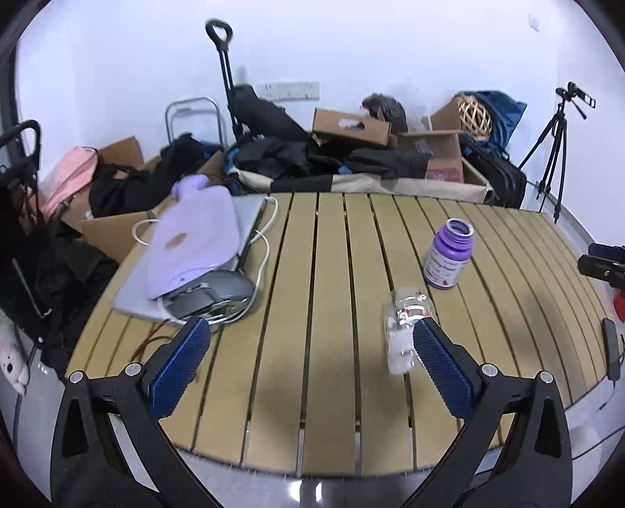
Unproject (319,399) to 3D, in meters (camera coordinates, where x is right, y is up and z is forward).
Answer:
(0.009, -0.166, 0.233)

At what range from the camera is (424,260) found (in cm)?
38.5

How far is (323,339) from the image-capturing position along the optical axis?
0.959ft

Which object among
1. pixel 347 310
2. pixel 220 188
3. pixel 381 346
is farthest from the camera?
pixel 220 188

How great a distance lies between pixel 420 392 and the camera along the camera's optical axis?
22.6 cm

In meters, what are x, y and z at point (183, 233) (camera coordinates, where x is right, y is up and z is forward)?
(-0.220, 0.033, 0.373)

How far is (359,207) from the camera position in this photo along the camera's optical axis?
51.1 cm

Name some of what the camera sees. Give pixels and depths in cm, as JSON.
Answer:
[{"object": "slatted bench", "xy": [296, 296], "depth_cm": 34.4}]

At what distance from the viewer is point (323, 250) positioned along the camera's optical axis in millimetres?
414

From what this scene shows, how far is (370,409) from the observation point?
0.220m

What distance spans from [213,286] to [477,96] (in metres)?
1.163

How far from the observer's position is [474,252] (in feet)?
1.291

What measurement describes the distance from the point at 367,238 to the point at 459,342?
24.6 cm

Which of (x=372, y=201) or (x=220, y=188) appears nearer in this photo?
(x=220, y=188)

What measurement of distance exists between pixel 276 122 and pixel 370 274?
0.641 metres

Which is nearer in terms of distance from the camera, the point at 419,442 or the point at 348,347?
the point at 419,442

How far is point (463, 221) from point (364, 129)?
43.4cm

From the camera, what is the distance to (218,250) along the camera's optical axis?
327 millimetres
